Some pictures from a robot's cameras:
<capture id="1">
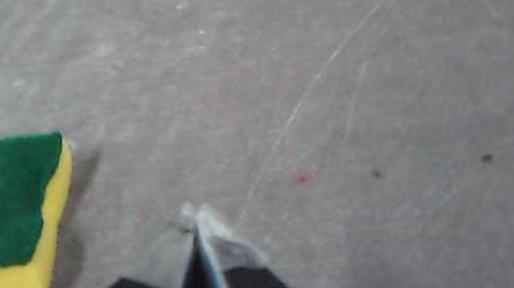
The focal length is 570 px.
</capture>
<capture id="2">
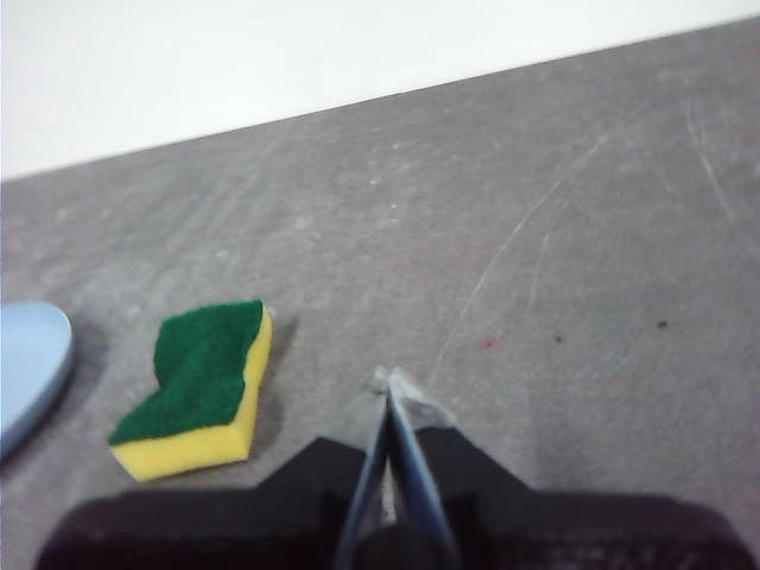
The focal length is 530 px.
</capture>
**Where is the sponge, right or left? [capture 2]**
Left

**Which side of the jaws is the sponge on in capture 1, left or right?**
Left

